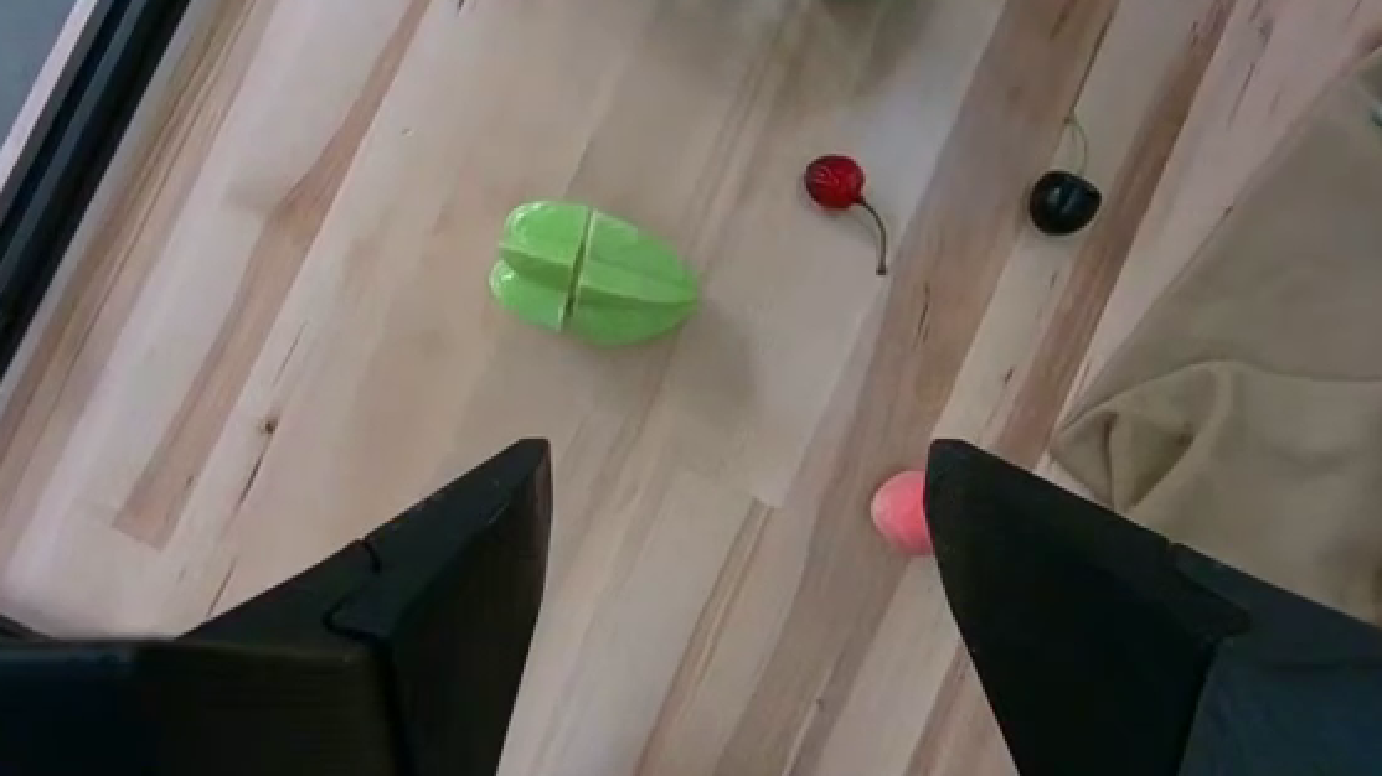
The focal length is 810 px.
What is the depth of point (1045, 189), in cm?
31.7
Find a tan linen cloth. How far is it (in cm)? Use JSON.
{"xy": [1264, 432], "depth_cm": 30.8}
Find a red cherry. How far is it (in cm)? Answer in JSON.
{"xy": [834, 174], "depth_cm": 31.8}
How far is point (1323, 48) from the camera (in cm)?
33.2
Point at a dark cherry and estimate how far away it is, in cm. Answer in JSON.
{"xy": [1065, 199], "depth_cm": 31.3}
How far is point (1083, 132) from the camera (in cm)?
33.2
